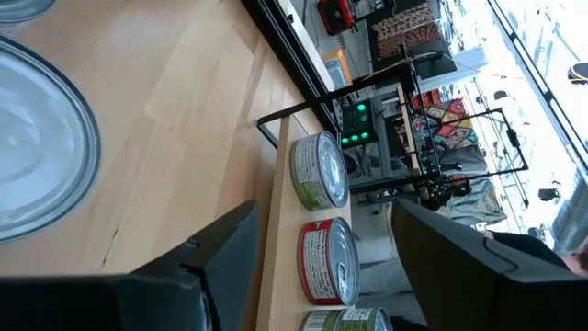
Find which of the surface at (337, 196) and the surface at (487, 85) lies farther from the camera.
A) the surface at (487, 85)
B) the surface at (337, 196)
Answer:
A)
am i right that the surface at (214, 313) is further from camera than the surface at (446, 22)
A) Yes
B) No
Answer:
B)
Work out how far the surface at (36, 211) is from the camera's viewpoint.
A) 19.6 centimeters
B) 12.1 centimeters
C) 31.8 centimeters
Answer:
B)
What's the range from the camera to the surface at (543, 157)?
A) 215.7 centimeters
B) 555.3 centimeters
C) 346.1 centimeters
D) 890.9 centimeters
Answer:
C)
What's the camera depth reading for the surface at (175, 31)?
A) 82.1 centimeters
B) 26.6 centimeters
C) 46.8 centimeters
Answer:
B)
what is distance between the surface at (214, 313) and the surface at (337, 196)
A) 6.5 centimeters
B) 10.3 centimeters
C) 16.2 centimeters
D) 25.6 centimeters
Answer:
D)
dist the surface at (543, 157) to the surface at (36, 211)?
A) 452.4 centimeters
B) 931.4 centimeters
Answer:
A)
